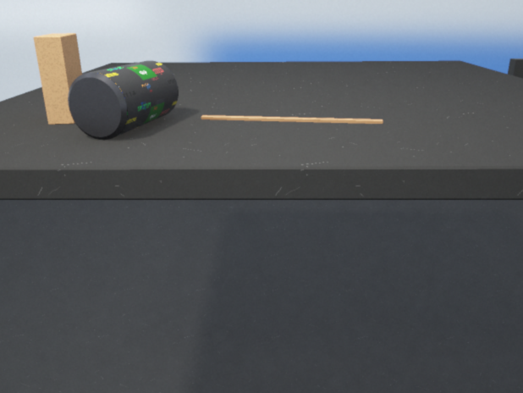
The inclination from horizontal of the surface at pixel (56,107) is 90 degrees.
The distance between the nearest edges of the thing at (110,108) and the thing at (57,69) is 4.0 cm.
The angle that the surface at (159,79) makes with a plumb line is 31 degrees.
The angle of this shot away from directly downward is 69 degrees.
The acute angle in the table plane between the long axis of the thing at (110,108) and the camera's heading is 17 degrees.
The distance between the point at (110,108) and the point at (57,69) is 11.6 cm.
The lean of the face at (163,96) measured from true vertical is 2 degrees.
